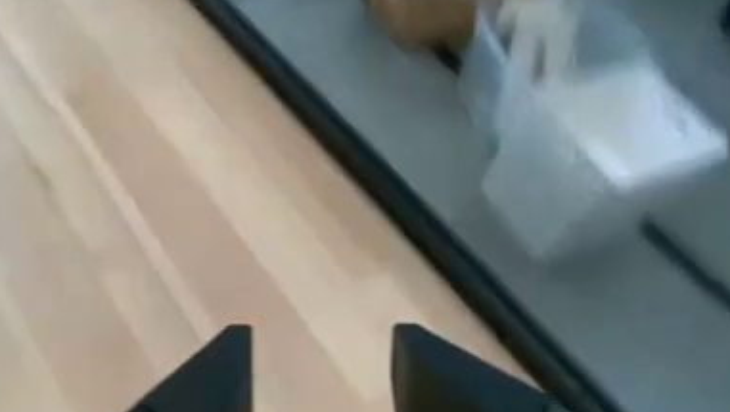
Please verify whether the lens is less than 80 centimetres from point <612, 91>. no
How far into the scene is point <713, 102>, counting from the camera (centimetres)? 231.8 centimetres
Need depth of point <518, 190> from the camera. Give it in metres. 1.617 metres
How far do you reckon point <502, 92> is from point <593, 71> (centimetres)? 30.5 centimetres
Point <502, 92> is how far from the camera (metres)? 1.795 metres
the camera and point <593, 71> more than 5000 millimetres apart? no
